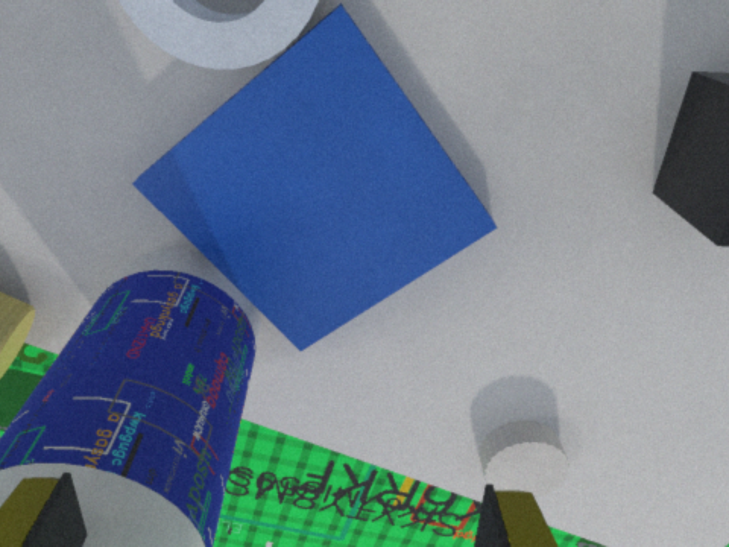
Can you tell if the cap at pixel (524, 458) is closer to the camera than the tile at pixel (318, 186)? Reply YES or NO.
NO
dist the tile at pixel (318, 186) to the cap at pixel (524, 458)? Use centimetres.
approx. 14.1 cm
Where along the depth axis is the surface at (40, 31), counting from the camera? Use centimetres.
approx. 16.3 cm
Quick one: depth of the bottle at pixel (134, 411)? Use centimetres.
approx. 13.3 cm
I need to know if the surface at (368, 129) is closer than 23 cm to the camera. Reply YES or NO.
YES
